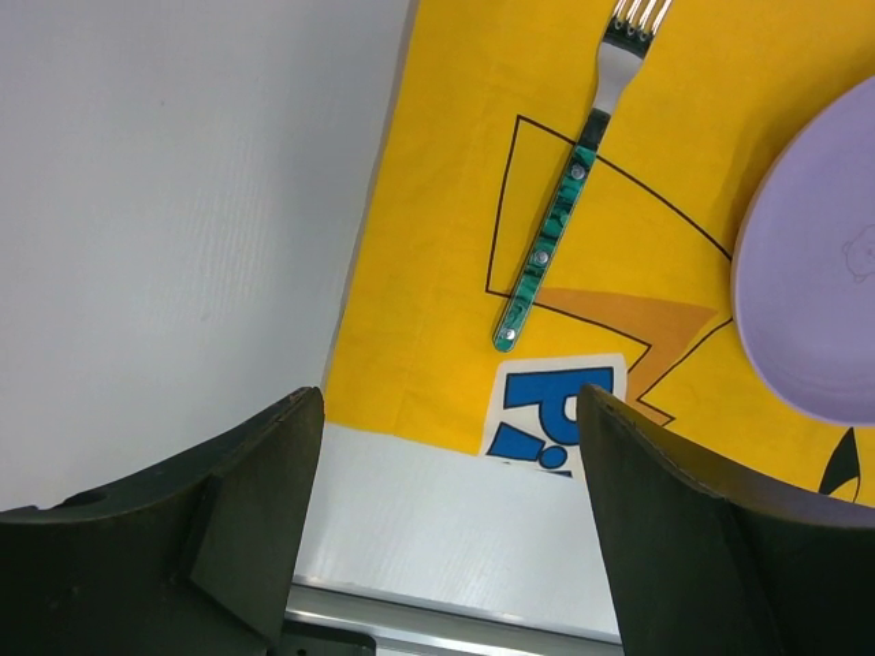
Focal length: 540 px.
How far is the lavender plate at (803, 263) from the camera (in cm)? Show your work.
Actual size: about 15.7 cm
Opposite edges: (803, 130), (803, 412)
Size in pixels = 412 - 130 = 282 px
Distance from the camera = focal length * actual size / size in pixels = 540 * 15.7 / 282 = 30.1 cm
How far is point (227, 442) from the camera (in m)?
0.102
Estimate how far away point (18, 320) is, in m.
0.282
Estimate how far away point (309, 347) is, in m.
0.298
